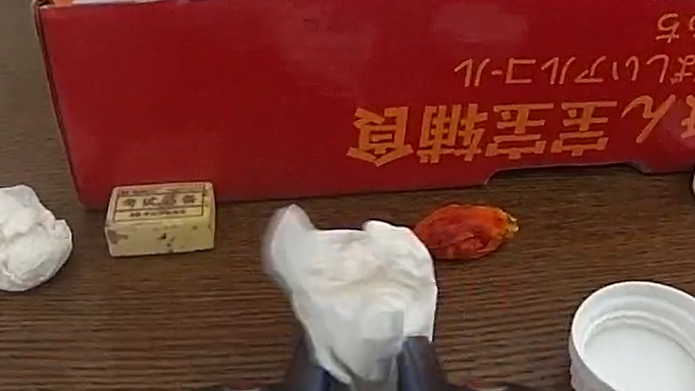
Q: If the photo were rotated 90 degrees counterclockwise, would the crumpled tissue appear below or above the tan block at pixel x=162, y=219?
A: Above.
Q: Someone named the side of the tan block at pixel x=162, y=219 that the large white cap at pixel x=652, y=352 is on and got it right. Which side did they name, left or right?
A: Right.
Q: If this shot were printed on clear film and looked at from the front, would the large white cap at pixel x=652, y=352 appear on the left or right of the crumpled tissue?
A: Right.
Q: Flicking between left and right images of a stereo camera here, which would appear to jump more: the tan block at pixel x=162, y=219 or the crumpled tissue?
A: The crumpled tissue.
